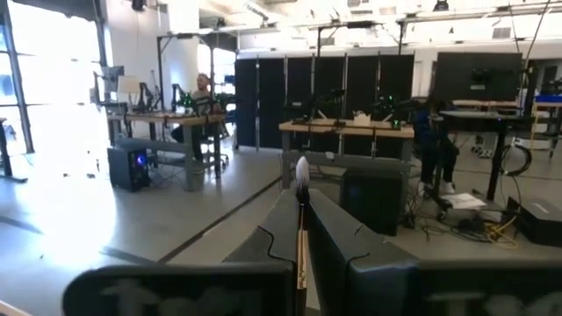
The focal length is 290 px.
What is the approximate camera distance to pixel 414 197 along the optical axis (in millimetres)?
2977

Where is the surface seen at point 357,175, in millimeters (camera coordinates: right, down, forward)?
(681, 162, 2481)

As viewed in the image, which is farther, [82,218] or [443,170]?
[443,170]

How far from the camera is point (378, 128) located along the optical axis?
2.75 meters

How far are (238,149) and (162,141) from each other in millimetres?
2071

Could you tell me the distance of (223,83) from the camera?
17.191ft

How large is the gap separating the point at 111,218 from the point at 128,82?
1864 millimetres

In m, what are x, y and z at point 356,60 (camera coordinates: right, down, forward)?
(1.155, -1.435, 4.243)

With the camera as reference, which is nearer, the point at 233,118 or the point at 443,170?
the point at 443,170

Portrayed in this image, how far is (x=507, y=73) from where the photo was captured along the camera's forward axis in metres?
2.83

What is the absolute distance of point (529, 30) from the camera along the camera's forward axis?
3.88 meters

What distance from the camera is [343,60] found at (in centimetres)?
436.4

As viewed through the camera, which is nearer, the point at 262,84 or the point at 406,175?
the point at 406,175

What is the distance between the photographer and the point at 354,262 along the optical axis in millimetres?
59

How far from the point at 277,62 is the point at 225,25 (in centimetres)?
137.6

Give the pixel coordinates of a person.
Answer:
(202, 86)

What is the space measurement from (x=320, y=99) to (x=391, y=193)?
1454 millimetres

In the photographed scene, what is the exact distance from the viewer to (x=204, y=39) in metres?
5.07
